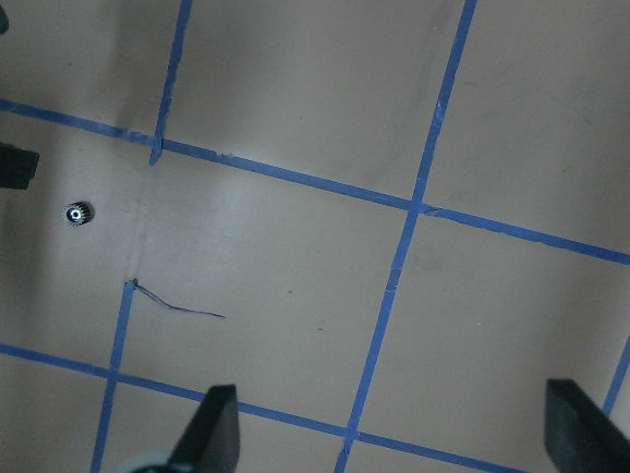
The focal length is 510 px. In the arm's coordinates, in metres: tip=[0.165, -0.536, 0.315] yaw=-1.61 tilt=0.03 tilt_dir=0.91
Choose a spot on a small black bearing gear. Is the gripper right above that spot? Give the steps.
Small black bearing gear: pixel (79, 211)
Where the gripper would land: (372, 240)
Offset right in the image ≈ -0.273 m
Offset up in the image ≈ 0.032 m
Image right, in the arm's axes = (cos(yaw), sin(yaw)) = (cos(-1.61), sin(-1.61)) = (-0.039, -0.999)
Image up, in the arm's axes = (-sin(yaw), cos(yaw)) = (0.999, -0.039)
Move = offset right * image right + offset up * image up = -0.273 * (-0.039, -0.999) + 0.032 * (0.999, -0.039) = (0.043, 0.271) m
New position = tip + move = (0.165, -0.536) + (0.043, 0.271) = (0.208, -0.265) m
Length of the move = sqrt(0.043^2 + 0.271^2) = 0.274 m
Lined up (within 0.02 m)? 0.274 >= 0.02, so no
